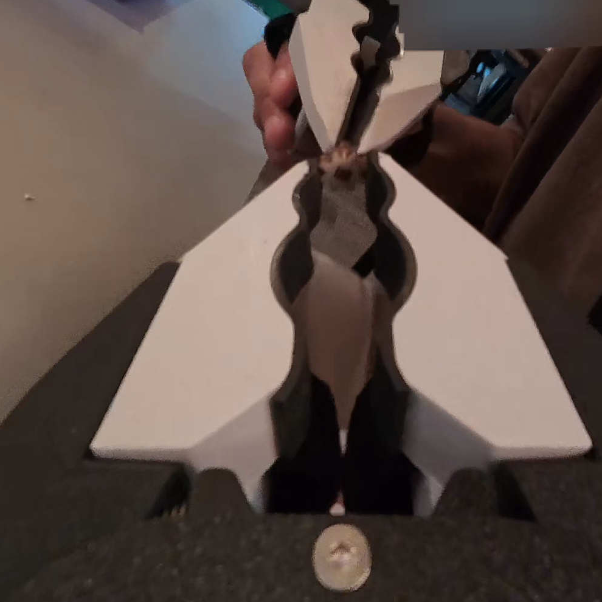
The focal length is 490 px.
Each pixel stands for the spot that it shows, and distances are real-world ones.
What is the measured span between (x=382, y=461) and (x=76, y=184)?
0.20 m

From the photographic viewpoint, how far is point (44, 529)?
64mm

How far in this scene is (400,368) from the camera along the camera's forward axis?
7.6 centimetres

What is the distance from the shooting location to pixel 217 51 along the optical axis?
18.22 inches

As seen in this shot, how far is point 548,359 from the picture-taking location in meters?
0.07

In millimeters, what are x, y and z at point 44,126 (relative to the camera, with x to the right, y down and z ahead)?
(-137, -97, 267)

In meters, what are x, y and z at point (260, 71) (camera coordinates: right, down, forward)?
(-0.017, -0.104, 0.207)

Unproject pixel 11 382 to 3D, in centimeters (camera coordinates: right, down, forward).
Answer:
(-9.5, 2.4, 18.3)

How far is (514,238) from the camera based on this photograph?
28.7 cm

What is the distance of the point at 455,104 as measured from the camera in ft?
13.08

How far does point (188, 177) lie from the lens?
308 millimetres

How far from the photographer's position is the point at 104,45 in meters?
0.35

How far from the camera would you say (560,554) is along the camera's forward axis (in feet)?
0.17
